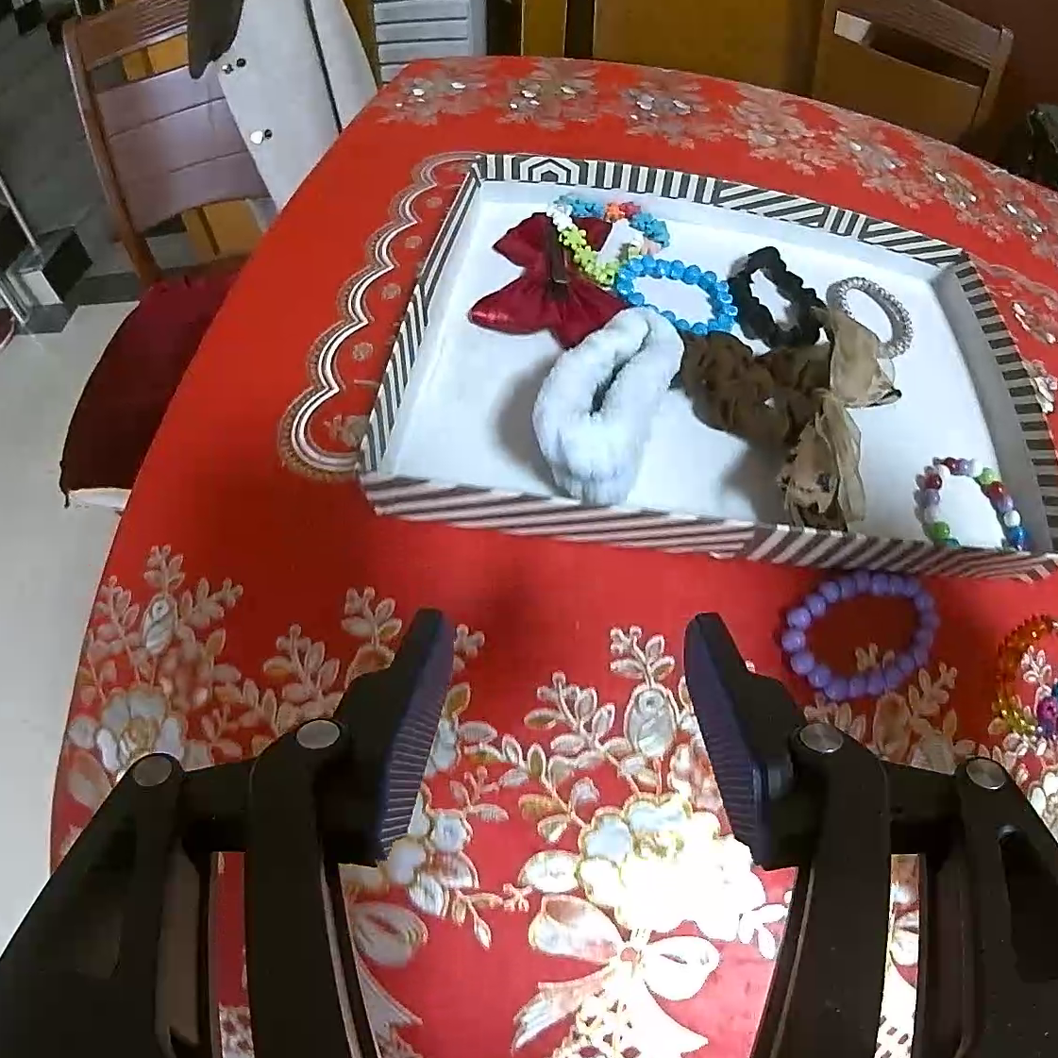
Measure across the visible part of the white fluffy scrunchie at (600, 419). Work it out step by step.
Physical size ≈ 4.2 cm
Edges: (544, 379), (653, 420)
Apparent size = √((653 - 544)² + (420 - 379)²) = 116 px
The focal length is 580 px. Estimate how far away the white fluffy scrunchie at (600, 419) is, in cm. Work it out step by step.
Distance = focal length · physical size / apparent size = 580 · 4.2 / 116 = 21.0 cm
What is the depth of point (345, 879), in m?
0.16
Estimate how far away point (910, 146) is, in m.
0.46
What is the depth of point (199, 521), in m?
0.22
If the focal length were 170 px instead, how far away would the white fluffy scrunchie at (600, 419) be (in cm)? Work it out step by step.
Distance = focal length · physical size / apparent size = 170 · 4.2 / 116 = 6.2 cm
